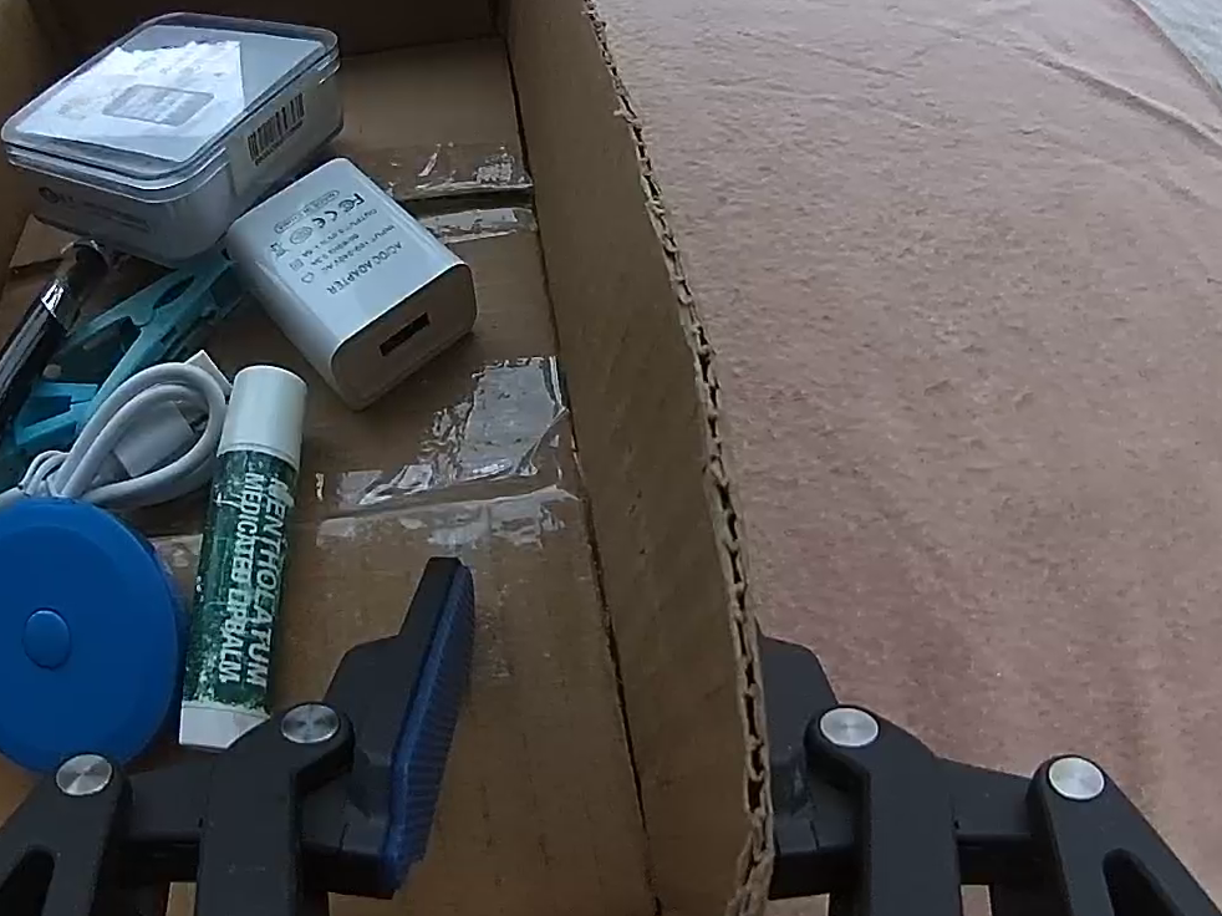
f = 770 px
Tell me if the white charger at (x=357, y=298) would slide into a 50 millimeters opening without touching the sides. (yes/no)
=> Yes.
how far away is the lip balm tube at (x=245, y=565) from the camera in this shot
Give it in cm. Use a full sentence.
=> The estimated depth of the lip balm tube at (x=245, y=565) from the camera is 11.6 centimeters.
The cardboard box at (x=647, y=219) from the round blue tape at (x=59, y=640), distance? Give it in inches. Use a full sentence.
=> The distance from the cardboard box at (x=647, y=219) to the round blue tape at (x=59, y=640) is 4.7 inches.
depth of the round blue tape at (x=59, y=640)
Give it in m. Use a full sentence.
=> In this image, the depth of the round blue tape at (x=59, y=640) is roughly 0.104 meters.
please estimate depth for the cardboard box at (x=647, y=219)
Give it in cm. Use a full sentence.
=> The camera sees the cardboard box at (x=647, y=219) at a depth of 10.4 centimeters.
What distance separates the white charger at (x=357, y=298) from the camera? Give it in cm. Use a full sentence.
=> Relative to the camera, the white charger at (x=357, y=298) sits at a depth of 14.3 centimeters.
